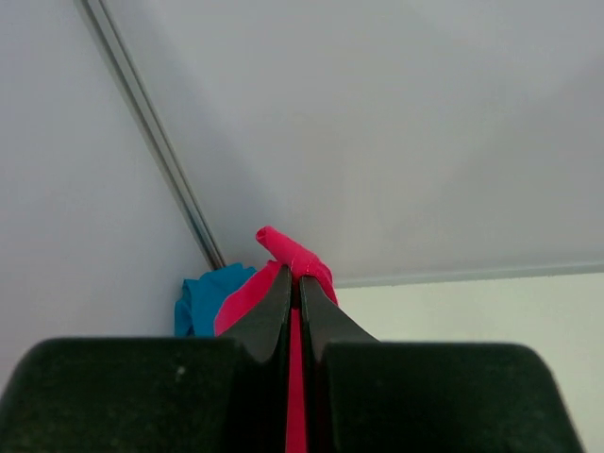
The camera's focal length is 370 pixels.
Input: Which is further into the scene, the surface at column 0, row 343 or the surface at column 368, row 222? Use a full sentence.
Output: Of the surface at column 0, row 343 and the surface at column 368, row 222, the camera is farther from the surface at column 368, row 222.
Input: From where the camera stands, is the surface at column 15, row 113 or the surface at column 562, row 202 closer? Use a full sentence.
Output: Of the surface at column 15, row 113 and the surface at column 562, row 202, the lower depth value goes to the surface at column 15, row 113.
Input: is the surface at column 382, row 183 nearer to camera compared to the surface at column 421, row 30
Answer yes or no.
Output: no
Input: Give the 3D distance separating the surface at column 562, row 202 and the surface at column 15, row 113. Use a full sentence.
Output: Measured point to point, the surface at column 562, row 202 and the surface at column 15, row 113 are 0.853 m apart.
